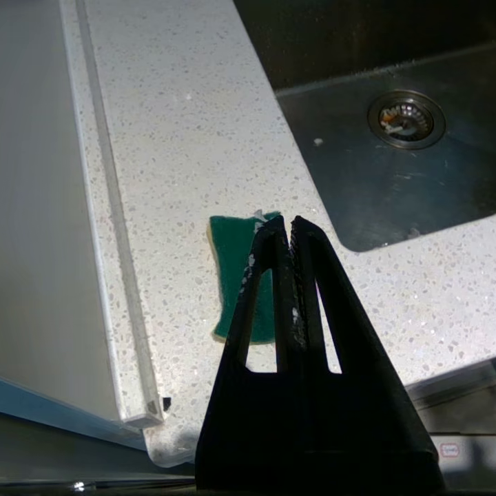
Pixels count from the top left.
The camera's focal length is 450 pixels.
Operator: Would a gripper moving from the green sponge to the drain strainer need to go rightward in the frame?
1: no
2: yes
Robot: 2: yes
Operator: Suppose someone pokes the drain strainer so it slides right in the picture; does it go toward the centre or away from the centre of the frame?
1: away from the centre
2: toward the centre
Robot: 1: away from the centre
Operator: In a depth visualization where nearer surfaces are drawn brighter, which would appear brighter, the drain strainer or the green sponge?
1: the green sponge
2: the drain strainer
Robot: 1: the green sponge
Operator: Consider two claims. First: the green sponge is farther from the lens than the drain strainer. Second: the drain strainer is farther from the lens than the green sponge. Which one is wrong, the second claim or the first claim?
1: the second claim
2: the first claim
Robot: 2: the first claim
